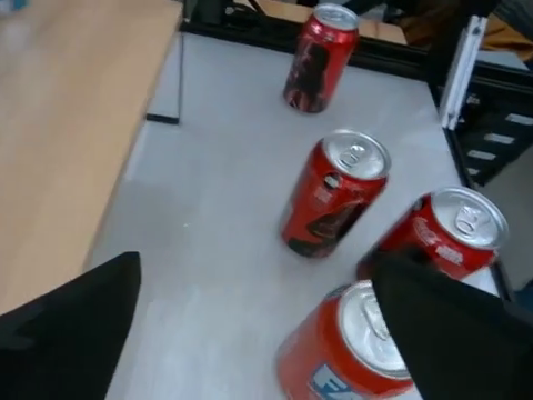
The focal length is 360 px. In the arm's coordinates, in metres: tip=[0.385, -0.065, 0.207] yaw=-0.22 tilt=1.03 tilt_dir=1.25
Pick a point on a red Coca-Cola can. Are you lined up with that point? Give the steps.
Red Coca-Cola can: pixel (448, 235)
Going straight down, the gripper lands at: (193, 399)
Gap right in the image ≈ 0.161 m
Gap up in the image ≈ 0.081 m
Image right, in the arm's axes = (cos(yaw), sin(yaw)) = (cos(-0.22), sin(-0.22)) = (0.976, -0.218)
Image up, in the arm's axes = (-sin(yaw), cos(yaw)) = (0.218, 0.976)
Move = gap right × image right + gap up × image up = 0.161 × (0.976, -0.218) + 0.081 × (0.218, 0.976) = (0.175, 0.044) m
New position = tip + move = (0.385, -0.065) + (0.175, 0.044) = (0.560, -0.021) m
Distance to move = √(0.175² + 0.044²) = 0.180 m
Lined up (within 0.02 m)? 0.180 ≥ 0.02, so no
